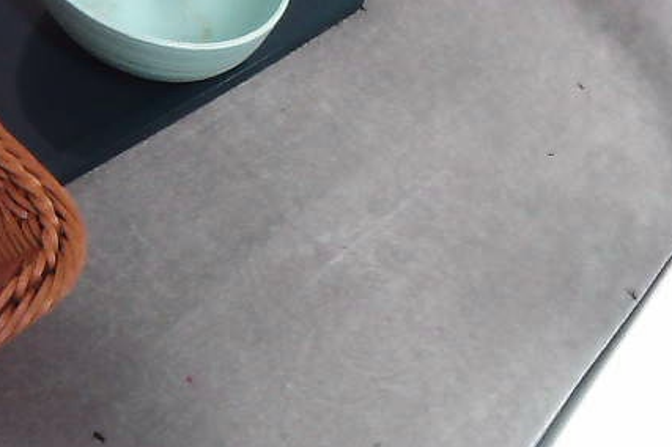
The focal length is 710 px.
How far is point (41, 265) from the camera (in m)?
0.250
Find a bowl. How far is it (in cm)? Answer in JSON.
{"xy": [159, 2], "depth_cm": 37.9}
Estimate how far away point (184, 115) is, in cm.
36.5
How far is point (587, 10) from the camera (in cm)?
54.8
